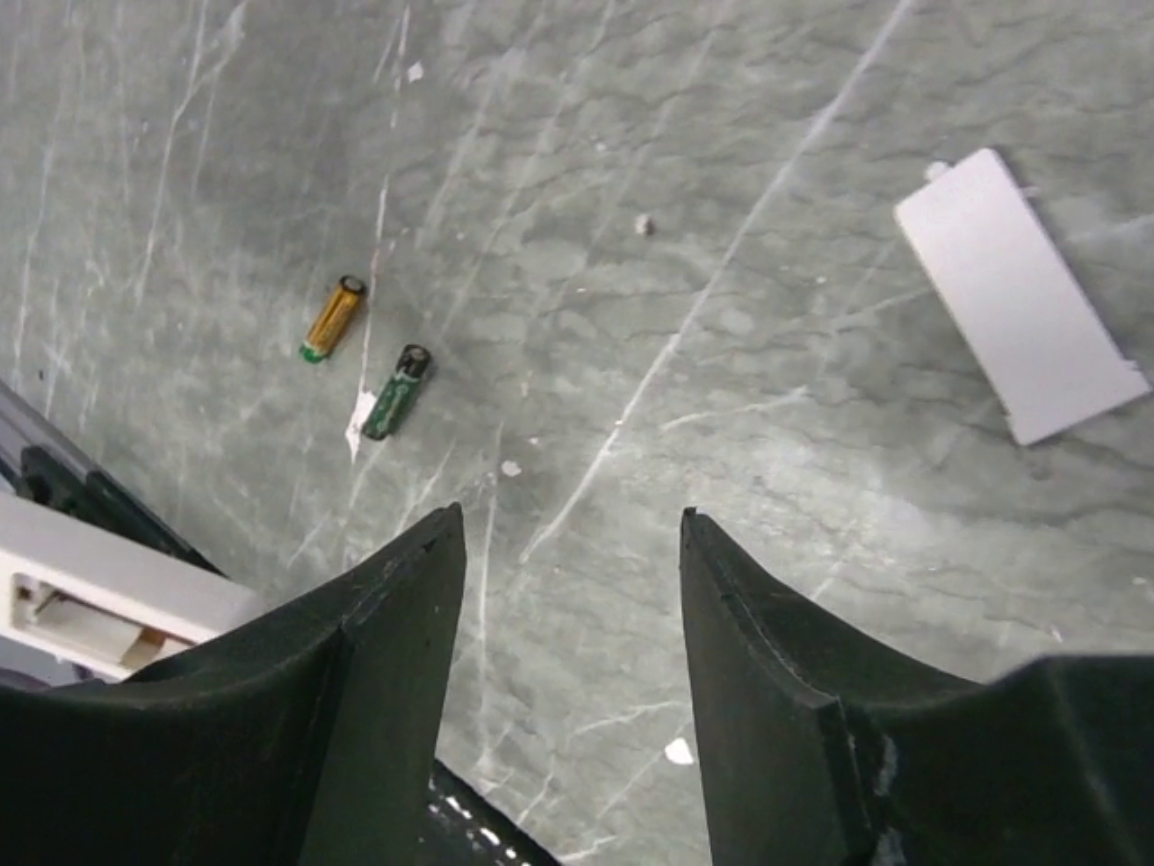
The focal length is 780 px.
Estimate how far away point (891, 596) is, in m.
0.196
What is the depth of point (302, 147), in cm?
31.7
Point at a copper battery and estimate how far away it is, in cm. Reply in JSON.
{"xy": [332, 318], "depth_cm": 30.6}
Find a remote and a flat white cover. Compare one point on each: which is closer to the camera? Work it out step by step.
Remote: pixel (0, 551), depth ≈ 20.0 cm
Flat white cover: pixel (1017, 294), depth ≈ 16.9 cm
Compare the depths: 16.9 < 20.0
Answer: flat white cover
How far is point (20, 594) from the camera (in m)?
0.210
